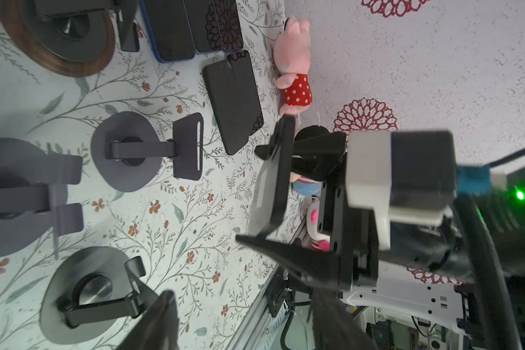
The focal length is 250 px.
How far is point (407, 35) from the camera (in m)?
0.608
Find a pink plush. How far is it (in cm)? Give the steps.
Location: (293, 45)
Edges: (276, 66), (310, 65)
Apparent span = sqrt((310 - 276)**2 + (66 - 65)**2) = 34 px
Real span ~ 7.8 cm
Depth = focal length * real span / apparent span = 250 * 7.8 / 34 = 57.4 cm
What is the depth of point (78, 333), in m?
0.239
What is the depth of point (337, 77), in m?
0.717
